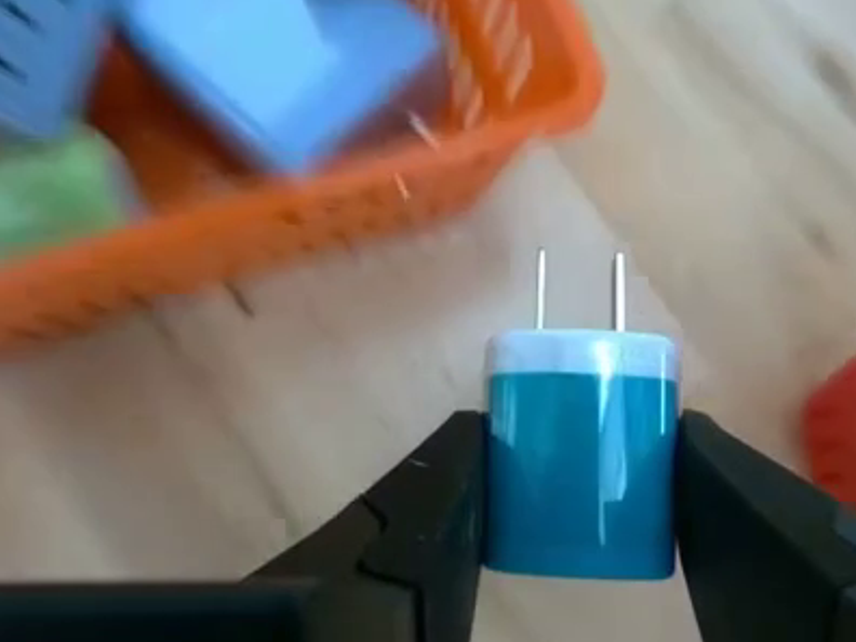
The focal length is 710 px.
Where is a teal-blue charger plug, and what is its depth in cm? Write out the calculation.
Position in the image: (580, 383)
Edges: (488, 414), (677, 416)
Size in pixels = √((677 - 488)² + (416 - 414)²) = 189 px
Physical size ≈ 2.6 cm
Distance from the camera = focal length · physical size / size in pixels = 710 · 2.6 / 189 = 9.8 cm
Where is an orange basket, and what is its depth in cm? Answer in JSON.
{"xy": [234, 221], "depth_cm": 10.6}
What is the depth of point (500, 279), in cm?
16.5
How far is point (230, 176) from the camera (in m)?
0.157
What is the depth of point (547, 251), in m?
0.168
